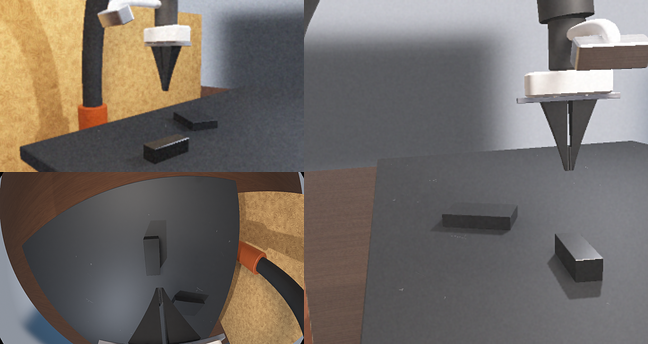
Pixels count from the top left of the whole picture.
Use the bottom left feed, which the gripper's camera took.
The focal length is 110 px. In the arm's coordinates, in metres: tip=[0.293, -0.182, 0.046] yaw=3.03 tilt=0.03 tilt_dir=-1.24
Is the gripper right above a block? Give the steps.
Block: at (152, 255)
Going straight down, the gripper lands at: (156, 260)
Offset right in the image ~ -0.010 m
Offset up in the image ~ 0.013 m
Image right, in the arm's axes = (cos(yaw), sin(yaw)) = (cos(3.03), sin(3.03)) = (-0.994, 0.111)
Image up, in the arm's axes = (-sin(yaw), cos(yaw)) = (-0.111, -0.994)
Move = offset right * image right + offset up * image up = -0.010 * (-0.994, 0.111) + 0.013 * (-0.111, -0.994) = (0.008, -0.014) m
Target = tip + move = (0.293, -0.182) + (0.008, -0.014) = (0.301, -0.196) m
Length of the move = sqrt(0.008**2 + (-0.014)**2) = 0.016 m
Lined up (within 0.02 m)? 0.016 < 0.02, so yes
